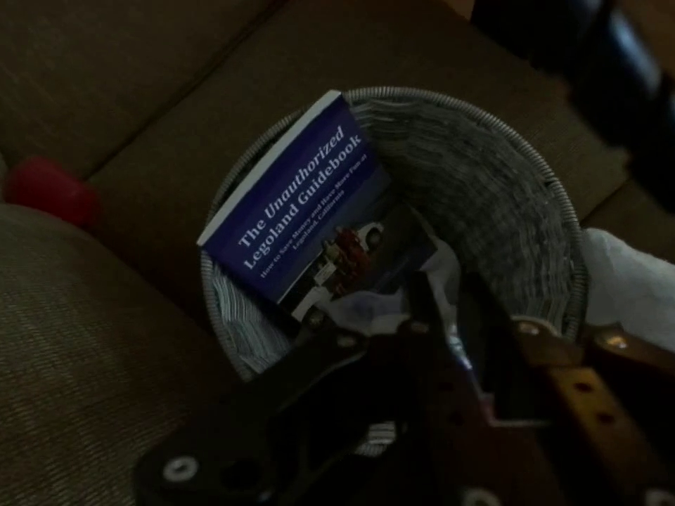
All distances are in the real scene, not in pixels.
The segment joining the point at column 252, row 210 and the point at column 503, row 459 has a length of 12.7in.
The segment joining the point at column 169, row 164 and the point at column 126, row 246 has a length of 5.0in.
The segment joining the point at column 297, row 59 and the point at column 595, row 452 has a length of 29.0in.
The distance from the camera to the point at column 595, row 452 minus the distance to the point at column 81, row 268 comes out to -16.5in.
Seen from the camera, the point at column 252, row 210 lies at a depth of 15.1in.
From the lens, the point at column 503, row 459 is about 3.2in away.
